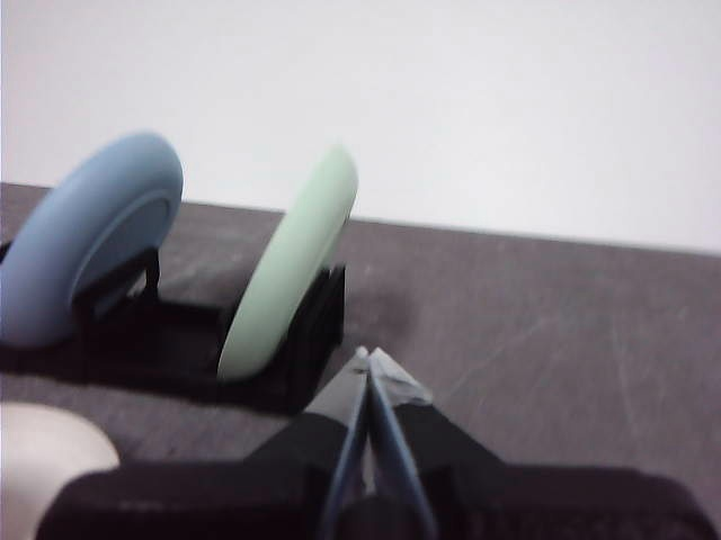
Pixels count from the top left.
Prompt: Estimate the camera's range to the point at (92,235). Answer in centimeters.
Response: The depth is 34.5 cm.

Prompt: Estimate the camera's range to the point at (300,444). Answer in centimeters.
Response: The depth is 8.4 cm.

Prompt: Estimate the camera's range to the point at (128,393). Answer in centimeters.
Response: The depth is 39.5 cm.

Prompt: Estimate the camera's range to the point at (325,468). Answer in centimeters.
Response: The depth is 7.3 cm.

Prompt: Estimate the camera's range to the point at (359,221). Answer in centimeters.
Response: The depth is 80.8 cm.

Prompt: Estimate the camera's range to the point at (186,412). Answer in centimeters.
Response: The depth is 37.9 cm.

